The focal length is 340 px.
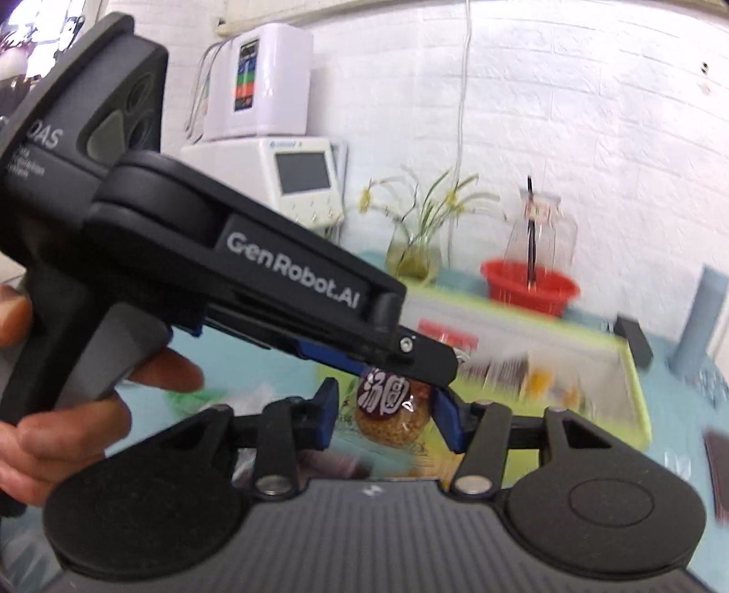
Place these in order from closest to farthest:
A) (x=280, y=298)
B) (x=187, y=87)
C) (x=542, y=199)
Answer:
1. (x=280, y=298)
2. (x=542, y=199)
3. (x=187, y=87)

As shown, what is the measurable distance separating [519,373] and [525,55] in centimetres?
62.0

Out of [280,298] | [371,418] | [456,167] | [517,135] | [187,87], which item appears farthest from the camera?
[187,87]

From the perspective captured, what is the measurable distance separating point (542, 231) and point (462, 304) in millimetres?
280

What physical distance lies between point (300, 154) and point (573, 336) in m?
0.67

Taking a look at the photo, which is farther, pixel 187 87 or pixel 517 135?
pixel 187 87

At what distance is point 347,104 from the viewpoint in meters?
0.75

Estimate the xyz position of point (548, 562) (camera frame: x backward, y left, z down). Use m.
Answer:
(-0.034, -0.025, 0.038)

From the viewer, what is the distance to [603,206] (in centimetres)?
52.3

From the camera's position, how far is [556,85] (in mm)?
488

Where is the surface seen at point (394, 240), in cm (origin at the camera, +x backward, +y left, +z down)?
(-65.0, -3.4, -12.4)

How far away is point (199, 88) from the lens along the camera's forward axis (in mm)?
597

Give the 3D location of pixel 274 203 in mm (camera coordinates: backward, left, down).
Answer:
(-662, 213, -209)

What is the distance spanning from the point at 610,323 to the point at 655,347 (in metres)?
0.11

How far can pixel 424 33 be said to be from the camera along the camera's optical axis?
58.2 centimetres

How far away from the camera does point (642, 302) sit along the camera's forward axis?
1.722 ft

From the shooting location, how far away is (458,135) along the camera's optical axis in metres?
0.64

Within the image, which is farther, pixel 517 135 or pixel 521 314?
pixel 517 135

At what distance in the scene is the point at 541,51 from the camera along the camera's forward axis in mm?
473

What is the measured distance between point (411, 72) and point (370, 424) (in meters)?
0.77

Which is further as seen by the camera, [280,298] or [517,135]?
[517,135]

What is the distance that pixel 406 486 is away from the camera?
56mm

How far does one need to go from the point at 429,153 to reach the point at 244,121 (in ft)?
1.43
